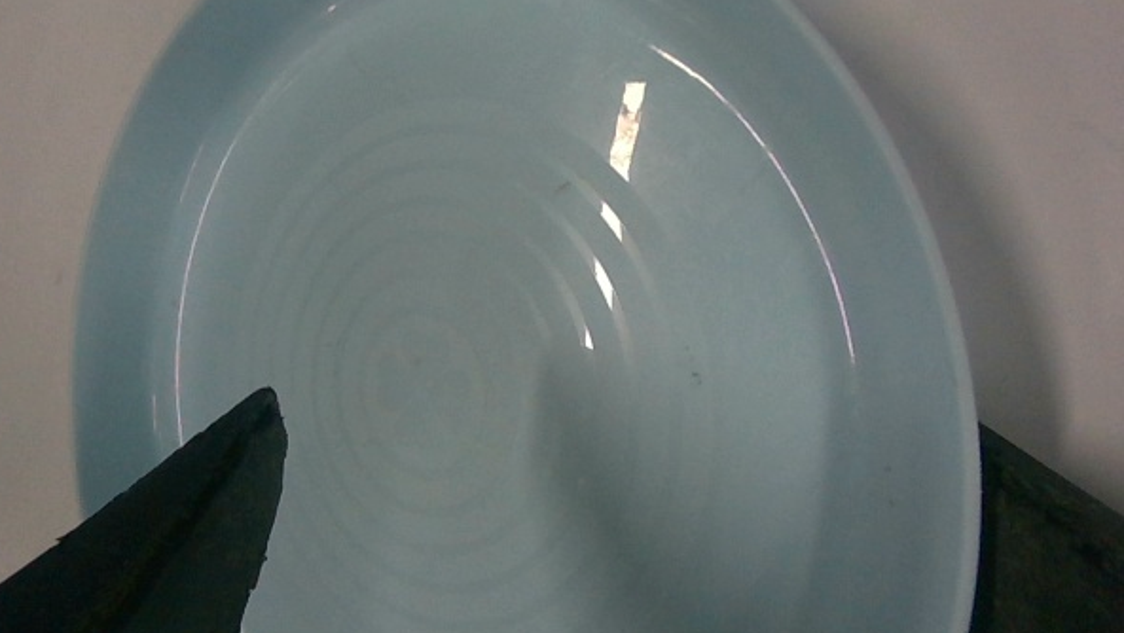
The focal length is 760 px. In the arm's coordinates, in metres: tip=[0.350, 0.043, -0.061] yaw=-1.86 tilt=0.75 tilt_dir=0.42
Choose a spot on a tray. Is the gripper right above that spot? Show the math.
Tray: at (537, 330)
Where the gripper would land: (640, 409)
Gap right in the picture ~ -0.018 m
Gap up in the picture ~ 0.010 m
Picture right, in the arm's axes = (cos(yaw), sin(yaw)) = (cos(-1.86), sin(-1.86)) = (-0.285, -0.958)
Picture up, in the arm's axes = (-sin(yaw), cos(yaw)) = (0.958, -0.285)
Move = gap right * picture right + gap up * picture up = -0.018 * (-0.285, -0.958) + 0.010 * (0.958, -0.285) = (0.015, 0.014) m
Goal = tip + move = (0.350, 0.043) + (0.015, 0.014) = (0.365, 0.057) m
Length of the move = sqrt(0.015**2 + 0.014**2) = 0.021 m
Lined up (within 0.02 m)? 0.021 >= 0.02, so no
